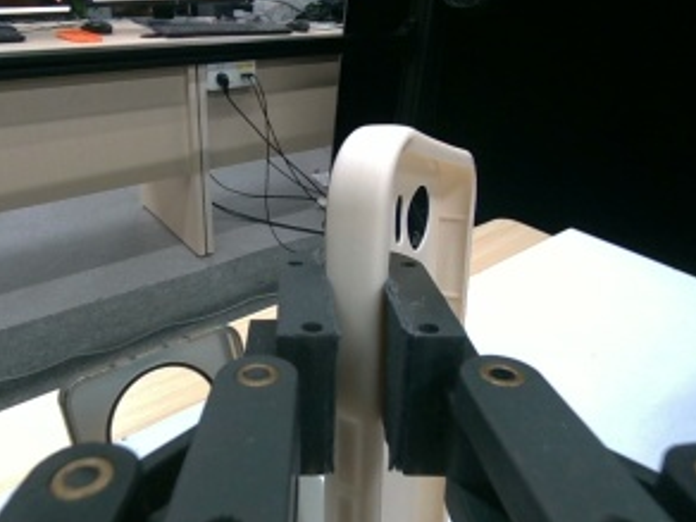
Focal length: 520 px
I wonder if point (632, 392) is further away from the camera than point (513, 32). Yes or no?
no
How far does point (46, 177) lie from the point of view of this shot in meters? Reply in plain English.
The camera is 1.39 m from point (46, 177).
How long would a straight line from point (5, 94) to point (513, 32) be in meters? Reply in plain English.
Looks like 1.28 m.
